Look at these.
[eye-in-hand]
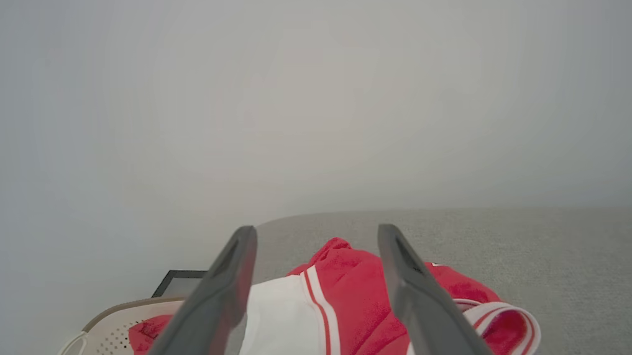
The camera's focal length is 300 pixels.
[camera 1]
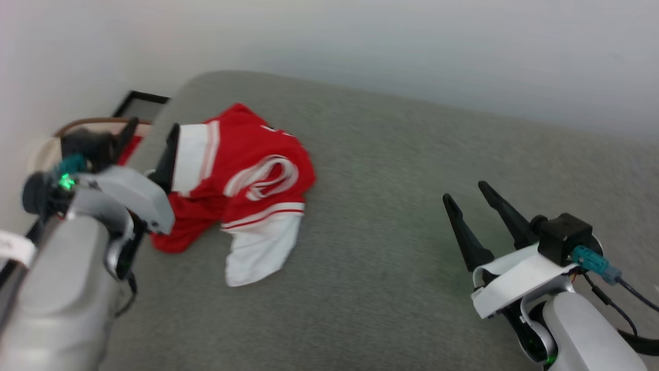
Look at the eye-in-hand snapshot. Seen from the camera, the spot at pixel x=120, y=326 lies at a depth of 24.3 inches.
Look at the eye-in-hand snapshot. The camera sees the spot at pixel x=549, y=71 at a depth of 18.1 inches.
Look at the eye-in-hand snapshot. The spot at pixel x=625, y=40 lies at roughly 16.7 inches from the camera.
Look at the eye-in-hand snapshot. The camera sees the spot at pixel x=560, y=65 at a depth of 17.9 inches.
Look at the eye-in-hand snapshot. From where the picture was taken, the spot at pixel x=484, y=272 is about 12.6 inches away.
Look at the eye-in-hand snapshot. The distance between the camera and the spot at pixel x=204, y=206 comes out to 27.5 inches.
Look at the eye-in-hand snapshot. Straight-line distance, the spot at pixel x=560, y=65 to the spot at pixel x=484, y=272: 14.0 inches.
